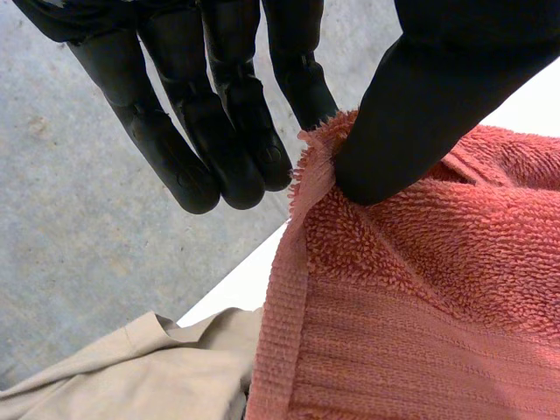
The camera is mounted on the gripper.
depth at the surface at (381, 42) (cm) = 80
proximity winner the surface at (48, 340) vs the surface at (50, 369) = surface at (50, 369)
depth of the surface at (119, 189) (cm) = 60
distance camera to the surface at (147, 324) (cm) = 38
